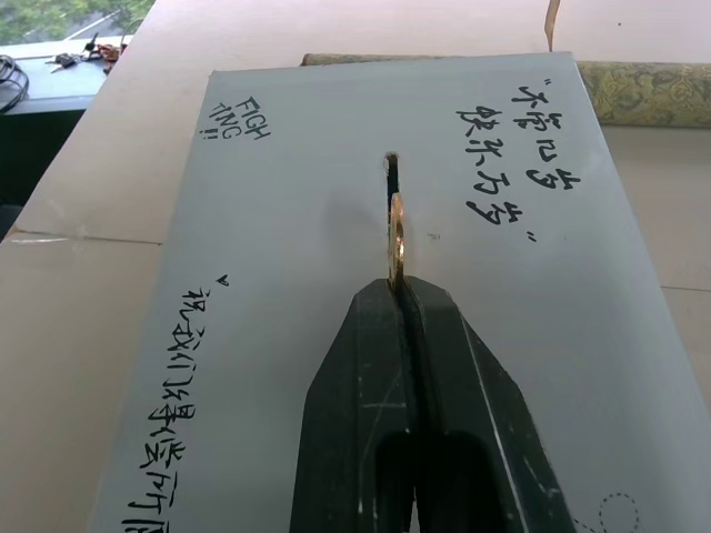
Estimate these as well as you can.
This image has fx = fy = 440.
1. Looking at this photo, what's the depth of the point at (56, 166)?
35.9 centimetres
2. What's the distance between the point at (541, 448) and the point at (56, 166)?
42.1 centimetres
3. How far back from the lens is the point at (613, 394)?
9.6 centimetres
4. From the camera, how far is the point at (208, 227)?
12.8 centimetres
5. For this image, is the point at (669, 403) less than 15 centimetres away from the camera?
yes
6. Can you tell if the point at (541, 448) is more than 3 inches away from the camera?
no
